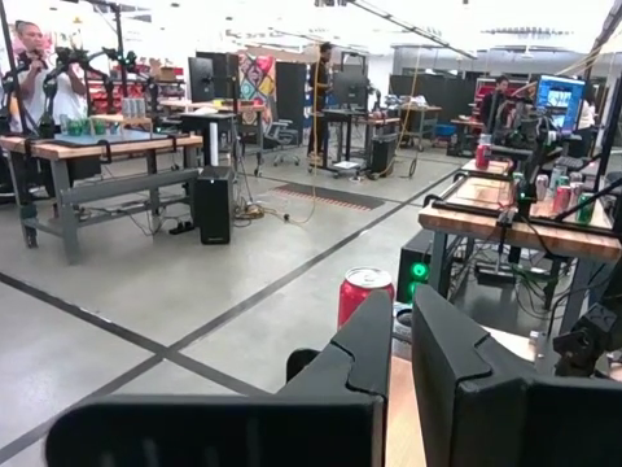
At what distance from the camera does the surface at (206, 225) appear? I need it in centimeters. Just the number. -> 367.5
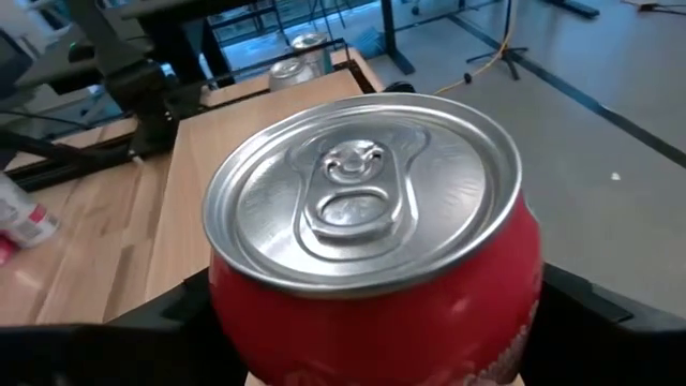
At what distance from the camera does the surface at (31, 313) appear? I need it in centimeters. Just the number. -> 42.3
